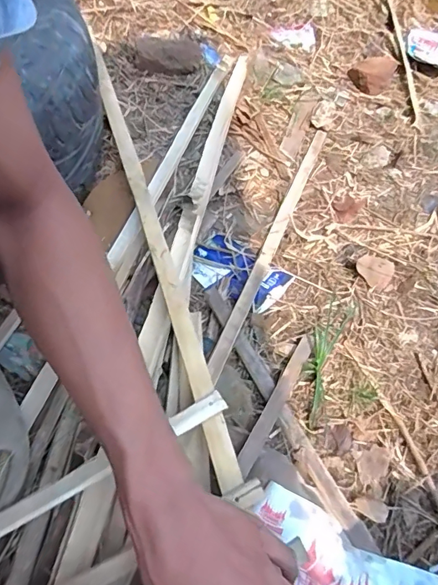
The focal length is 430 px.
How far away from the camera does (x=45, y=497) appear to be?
37.7 cm

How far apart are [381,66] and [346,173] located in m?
0.288

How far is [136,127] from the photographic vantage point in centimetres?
72.4

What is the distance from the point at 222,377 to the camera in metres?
0.501

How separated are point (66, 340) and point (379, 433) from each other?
0.358m

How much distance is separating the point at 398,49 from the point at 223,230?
0.553 meters

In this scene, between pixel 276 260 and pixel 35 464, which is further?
pixel 276 260

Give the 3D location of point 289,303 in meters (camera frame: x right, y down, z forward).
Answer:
(0.094, 0.014, 0.560)

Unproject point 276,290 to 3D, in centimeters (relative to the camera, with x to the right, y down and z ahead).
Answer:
(7.7, -0.4, 56.9)

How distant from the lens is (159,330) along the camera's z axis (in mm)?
512

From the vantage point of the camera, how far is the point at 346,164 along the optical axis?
686mm

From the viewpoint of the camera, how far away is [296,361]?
1.659 ft

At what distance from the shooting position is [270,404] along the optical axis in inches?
19.07

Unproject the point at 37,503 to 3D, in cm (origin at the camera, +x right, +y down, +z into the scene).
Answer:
(-15.0, 17.5, 37.4)

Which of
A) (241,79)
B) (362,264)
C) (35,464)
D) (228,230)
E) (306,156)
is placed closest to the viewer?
(35,464)

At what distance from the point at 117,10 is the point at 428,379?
2.749 feet

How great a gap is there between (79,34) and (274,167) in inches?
12.80

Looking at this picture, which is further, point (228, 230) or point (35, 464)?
point (228, 230)

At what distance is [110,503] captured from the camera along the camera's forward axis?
416 mm

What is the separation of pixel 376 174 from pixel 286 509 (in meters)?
0.512

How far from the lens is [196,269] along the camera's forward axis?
0.597 metres

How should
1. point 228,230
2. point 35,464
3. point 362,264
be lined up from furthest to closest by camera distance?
1. point 228,230
2. point 362,264
3. point 35,464

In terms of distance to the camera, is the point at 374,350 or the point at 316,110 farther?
the point at 316,110
